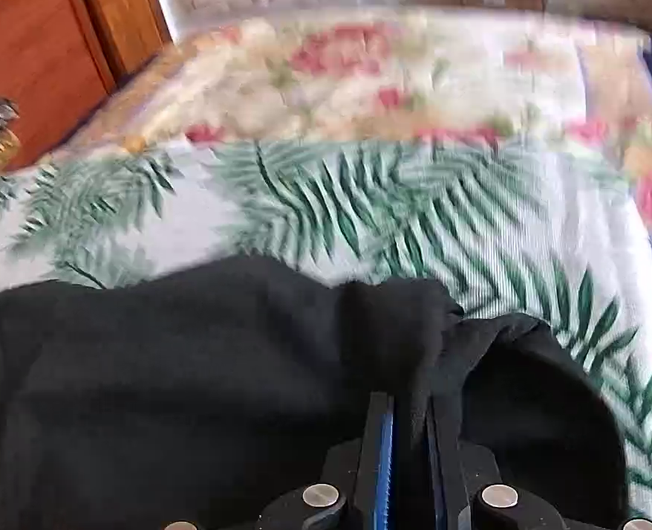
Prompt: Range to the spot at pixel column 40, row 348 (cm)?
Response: It's 15.2cm away.

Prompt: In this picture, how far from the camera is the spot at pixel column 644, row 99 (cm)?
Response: About 68.0cm from the camera.

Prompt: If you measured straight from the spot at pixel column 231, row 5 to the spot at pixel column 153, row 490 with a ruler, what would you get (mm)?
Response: Estimated: 2229mm.

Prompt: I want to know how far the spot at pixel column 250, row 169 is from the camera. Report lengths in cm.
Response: Somewhere near 24.5cm.

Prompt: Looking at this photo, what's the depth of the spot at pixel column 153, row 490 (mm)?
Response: Maybe 118mm.

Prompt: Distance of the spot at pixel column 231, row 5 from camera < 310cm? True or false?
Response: True

